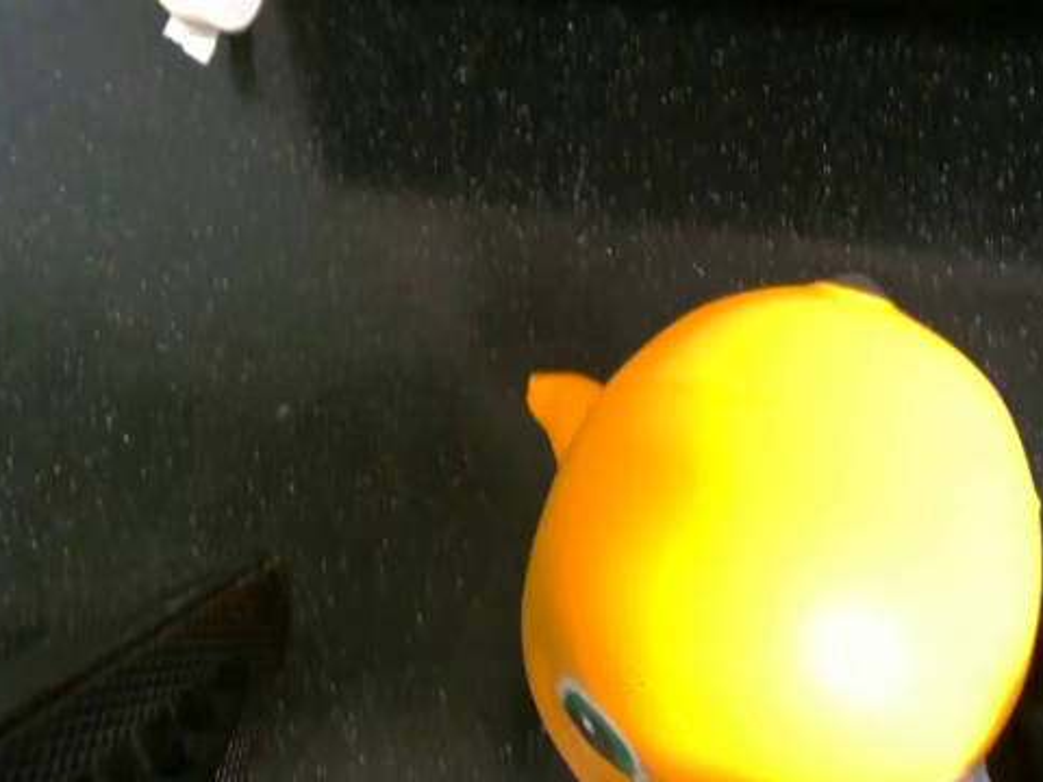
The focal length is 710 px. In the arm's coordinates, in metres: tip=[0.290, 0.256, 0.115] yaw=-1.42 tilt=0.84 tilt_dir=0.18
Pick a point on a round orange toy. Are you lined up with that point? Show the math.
Round orange toy: at (783, 541)
Spot straight below the gripper: (592, 653)
Gap right in the image ≈ 0.021 m
Gap up in the image ≈ 0.011 m
Image right, in the arm's axes = (cos(yaw), sin(yaw)) = (cos(-1.42), sin(-1.42)) = (0.150, -0.989)
Image up, in the arm's axes = (-sin(yaw), cos(yaw)) = (0.989, 0.150)
Move = gap right × image right + gap up × image up = 0.021 × (0.150, -0.989) + 0.011 × (0.989, 0.150) = (0.014, -0.019) m
Goal = tip + move = (0.290, 0.256) + (0.014, -0.019) = (0.304, 0.237) m
Length of the move = √(0.014² + (-0.019)²) = 0.024 m
Lined up (within 0.02 m)? 0.024 ≥ 0.02, so no
